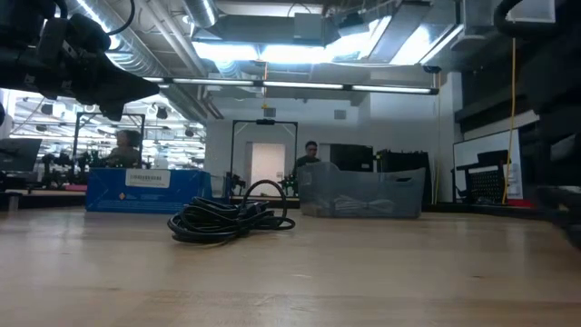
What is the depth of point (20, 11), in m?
0.376
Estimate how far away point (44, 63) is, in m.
0.312
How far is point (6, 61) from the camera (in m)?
0.365
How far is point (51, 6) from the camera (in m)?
0.410
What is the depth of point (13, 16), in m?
0.372
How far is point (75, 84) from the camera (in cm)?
38.5
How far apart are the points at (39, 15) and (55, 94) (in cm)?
10.6
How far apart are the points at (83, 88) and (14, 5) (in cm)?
11.9
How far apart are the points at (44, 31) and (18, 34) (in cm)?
11.4
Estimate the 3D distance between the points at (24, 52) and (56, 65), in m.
0.111
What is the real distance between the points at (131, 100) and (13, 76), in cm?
13.3
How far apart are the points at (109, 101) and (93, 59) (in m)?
0.057
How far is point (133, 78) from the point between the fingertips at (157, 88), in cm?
3.1
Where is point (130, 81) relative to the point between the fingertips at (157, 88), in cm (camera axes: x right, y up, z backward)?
-2.9, 0.5, 1.7
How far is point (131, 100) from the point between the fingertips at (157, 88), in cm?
4.1
